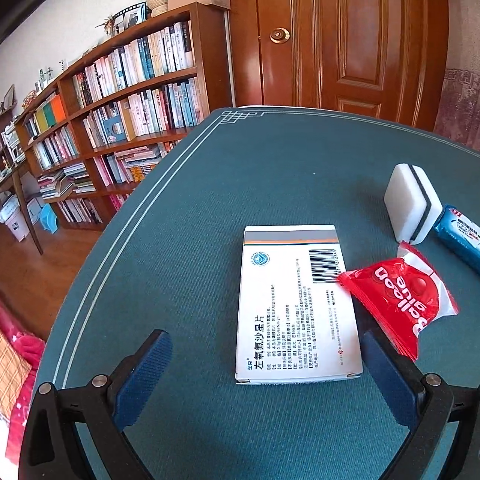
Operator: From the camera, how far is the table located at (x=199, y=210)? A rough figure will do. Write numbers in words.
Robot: Two hundred four millimetres
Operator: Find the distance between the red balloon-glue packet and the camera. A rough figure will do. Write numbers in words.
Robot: One hundred fourteen millimetres
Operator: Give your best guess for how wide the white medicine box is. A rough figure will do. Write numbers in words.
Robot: Sixty-two millimetres
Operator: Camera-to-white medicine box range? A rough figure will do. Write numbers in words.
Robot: One hundred twenty-three millimetres
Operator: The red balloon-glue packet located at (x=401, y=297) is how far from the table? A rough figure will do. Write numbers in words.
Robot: One hundred seventy-nine millimetres
